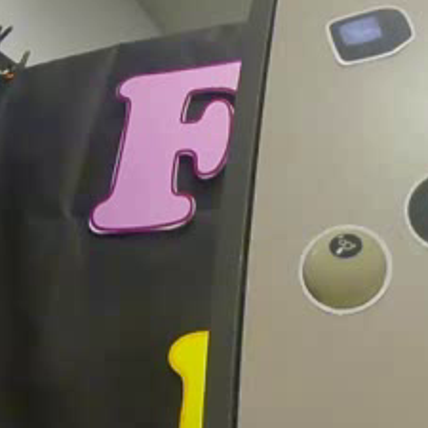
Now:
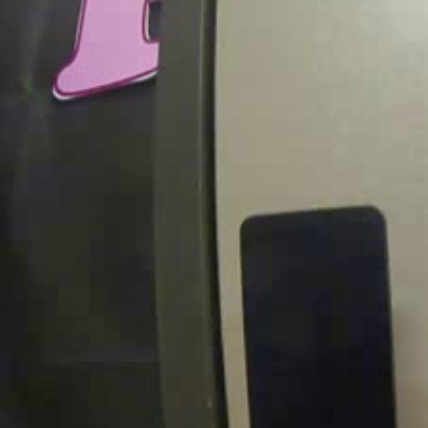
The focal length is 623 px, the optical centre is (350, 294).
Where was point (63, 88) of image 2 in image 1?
[98, 223]
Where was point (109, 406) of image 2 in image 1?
out of view
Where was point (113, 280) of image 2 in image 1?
[127, 393]
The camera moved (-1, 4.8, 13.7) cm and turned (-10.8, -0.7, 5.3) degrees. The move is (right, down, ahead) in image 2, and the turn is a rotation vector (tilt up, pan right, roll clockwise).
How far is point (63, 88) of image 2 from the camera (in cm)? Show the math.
Match in image 1: (98, 223)
Lens distortion: too large to triangulate
Depth by eye: about 72.7 cm
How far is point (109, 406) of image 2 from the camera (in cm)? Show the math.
Match in image 1: out of view, so can't triangulate
Depth by eye: about 69.4 cm
